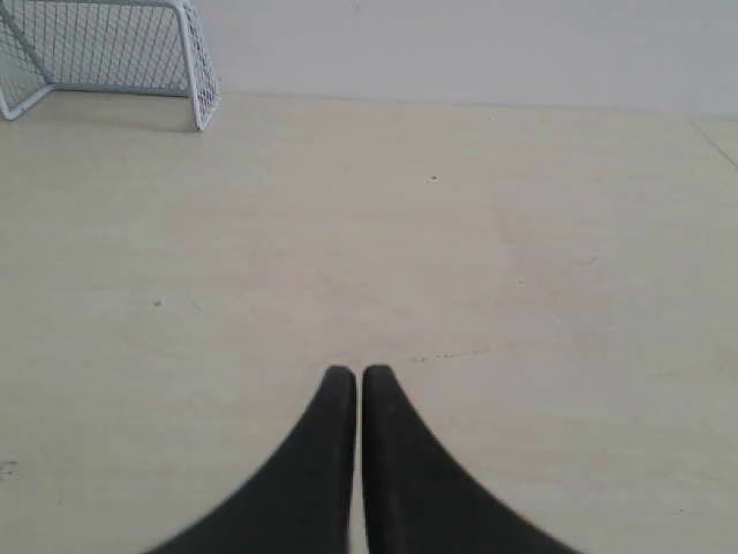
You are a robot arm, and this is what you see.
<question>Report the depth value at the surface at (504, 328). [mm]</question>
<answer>374 mm</answer>
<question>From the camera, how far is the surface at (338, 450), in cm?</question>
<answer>8.2 cm</answer>
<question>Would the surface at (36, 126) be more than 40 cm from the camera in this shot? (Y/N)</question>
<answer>Y</answer>
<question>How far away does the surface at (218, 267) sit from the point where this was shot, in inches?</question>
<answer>16.2 in</answer>
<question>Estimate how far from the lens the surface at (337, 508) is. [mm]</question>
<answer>68 mm</answer>
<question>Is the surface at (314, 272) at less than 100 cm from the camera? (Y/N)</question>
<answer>Y</answer>
